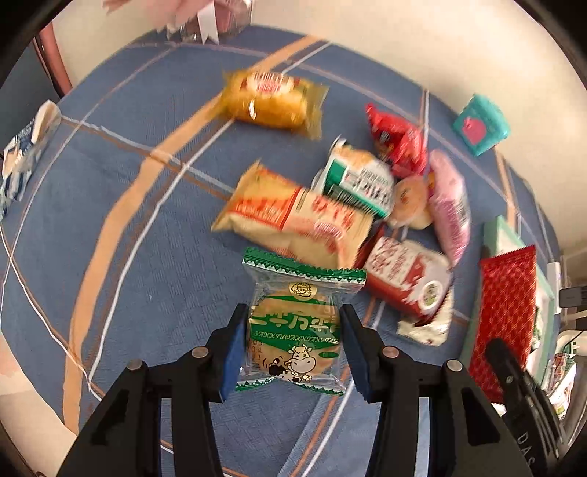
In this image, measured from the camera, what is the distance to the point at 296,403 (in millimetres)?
139

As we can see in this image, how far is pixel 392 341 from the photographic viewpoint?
16.2 cm

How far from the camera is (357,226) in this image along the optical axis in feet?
0.49

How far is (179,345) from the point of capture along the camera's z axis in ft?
0.45

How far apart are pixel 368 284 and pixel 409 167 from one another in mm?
118

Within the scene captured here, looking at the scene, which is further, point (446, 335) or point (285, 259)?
point (446, 335)

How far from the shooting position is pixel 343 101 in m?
0.22

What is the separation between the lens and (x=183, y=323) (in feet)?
0.47

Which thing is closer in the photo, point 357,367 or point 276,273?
point 357,367

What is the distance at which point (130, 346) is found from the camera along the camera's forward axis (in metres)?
0.13

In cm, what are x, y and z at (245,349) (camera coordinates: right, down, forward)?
(-2.2, 4.6, 9.8)

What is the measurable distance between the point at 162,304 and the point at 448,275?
0.21m

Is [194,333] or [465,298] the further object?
[465,298]

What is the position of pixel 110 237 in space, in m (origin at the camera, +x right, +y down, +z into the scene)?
(-0.154, -0.012, 0.145)

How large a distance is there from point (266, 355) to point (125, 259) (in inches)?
5.35

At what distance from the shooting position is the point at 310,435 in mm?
133

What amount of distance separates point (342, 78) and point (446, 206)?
231 mm

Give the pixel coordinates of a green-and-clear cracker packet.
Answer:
(297,323)
